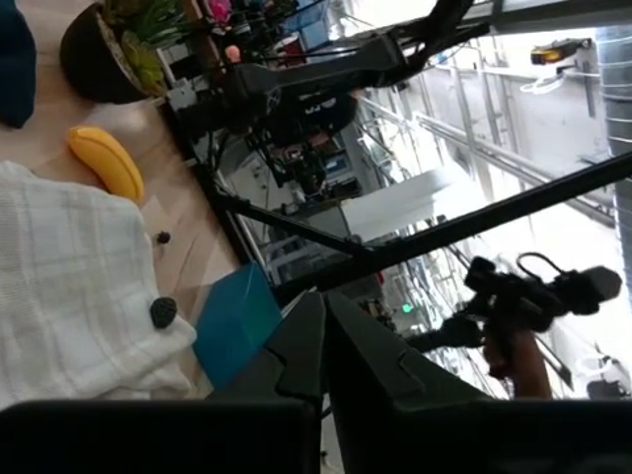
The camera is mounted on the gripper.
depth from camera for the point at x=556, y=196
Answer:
764 millimetres.
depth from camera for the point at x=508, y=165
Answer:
3961 millimetres.
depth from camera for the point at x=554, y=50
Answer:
3270 millimetres.
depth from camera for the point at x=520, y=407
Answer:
36 millimetres.
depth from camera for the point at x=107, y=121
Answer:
484 millimetres.
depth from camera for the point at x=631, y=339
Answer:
2851 millimetres.
